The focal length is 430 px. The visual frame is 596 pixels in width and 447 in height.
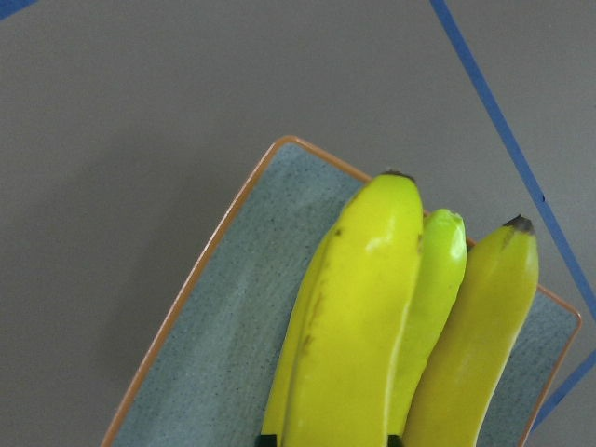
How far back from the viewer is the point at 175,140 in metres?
0.238

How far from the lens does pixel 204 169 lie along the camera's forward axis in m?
0.244

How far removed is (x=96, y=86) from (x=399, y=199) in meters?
0.170

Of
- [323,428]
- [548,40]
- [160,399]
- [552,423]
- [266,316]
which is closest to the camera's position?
[323,428]

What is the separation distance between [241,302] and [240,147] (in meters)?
0.093

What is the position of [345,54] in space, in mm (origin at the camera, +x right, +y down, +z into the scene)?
(29, -105, 265)

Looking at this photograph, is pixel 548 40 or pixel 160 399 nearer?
pixel 160 399

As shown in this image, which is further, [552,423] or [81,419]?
[552,423]

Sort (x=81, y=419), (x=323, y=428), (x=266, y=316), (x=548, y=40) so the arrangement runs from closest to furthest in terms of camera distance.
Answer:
(x=323, y=428) → (x=266, y=316) → (x=81, y=419) → (x=548, y=40)

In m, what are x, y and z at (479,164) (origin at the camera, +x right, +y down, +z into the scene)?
(0.125, -0.042, 0.298)

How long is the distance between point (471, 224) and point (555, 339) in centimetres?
8.8

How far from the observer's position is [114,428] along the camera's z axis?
0.594 feet

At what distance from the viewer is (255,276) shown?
0.205 m

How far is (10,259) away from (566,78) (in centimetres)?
37.8

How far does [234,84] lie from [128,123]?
6.2 centimetres

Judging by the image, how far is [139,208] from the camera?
0.770 feet

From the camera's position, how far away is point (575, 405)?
0.341 m

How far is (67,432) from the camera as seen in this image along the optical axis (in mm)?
231

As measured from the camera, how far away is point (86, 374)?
0.764 feet

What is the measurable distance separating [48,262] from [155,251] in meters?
0.053

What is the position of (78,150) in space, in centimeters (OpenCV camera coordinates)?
(-11.4, -3.9, 22.4)

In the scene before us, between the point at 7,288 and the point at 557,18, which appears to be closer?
the point at 7,288

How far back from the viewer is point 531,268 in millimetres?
193
